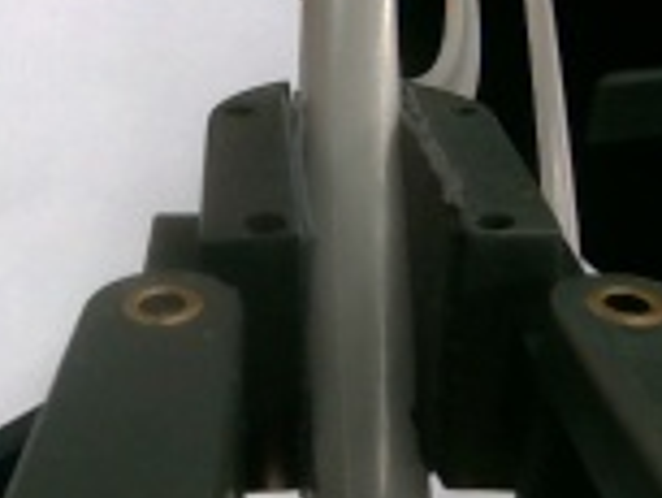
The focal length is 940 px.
<question>Depth estimate for the point at (504, 387), please.</question>
<answer>8.8 centimeters</answer>
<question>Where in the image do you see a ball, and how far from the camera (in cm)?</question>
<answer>not in this picture</answer>
<question>Give me the direct distance from the point at (326, 110) to the bar at (361, 274).</question>
<answer>2.2 centimeters</answer>
